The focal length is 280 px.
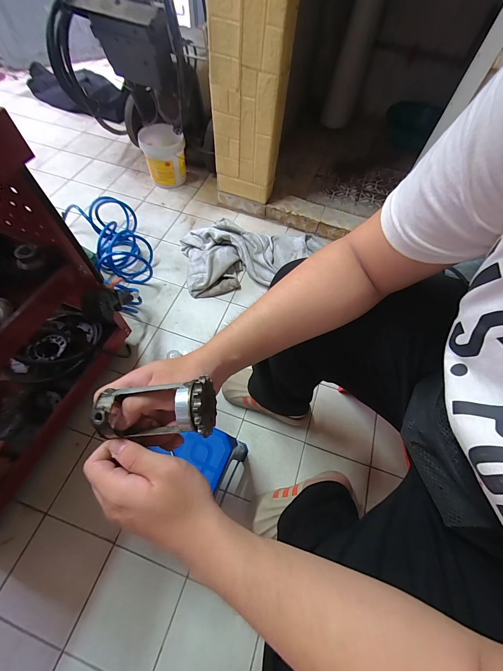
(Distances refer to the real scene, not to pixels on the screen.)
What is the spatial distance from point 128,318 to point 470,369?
3.274ft

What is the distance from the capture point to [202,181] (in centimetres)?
146.4

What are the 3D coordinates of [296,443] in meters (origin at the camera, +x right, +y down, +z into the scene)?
(0.138, 0.329, 0.847)

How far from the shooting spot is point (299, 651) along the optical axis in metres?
0.208

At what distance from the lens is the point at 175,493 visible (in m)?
0.244

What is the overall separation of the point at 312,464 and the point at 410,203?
0.760 m

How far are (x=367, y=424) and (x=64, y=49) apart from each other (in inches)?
67.86

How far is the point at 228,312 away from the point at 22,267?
2.022 feet

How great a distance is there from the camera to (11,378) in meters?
0.783

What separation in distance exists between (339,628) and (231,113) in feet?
4.325

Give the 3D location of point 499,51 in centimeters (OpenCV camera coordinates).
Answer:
(71.4, -81.5, 79.8)

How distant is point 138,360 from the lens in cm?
94.8

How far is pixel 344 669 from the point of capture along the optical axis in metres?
0.198

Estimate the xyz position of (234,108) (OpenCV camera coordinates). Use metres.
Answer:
(-0.062, -0.817, 1.003)

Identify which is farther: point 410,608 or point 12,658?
point 12,658

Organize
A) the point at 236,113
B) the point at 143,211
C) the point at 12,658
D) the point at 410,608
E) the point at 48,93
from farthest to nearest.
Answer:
the point at 48,93 → the point at 143,211 → the point at 236,113 → the point at 12,658 → the point at 410,608

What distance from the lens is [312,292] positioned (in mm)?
338

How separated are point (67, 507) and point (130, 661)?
0.373m

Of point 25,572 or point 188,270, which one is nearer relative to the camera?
point 25,572

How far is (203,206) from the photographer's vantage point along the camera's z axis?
1.366 m

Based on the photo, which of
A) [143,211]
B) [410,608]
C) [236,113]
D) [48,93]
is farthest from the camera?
[48,93]

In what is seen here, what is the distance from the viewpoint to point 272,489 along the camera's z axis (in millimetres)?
779

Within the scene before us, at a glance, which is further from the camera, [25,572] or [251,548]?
[25,572]
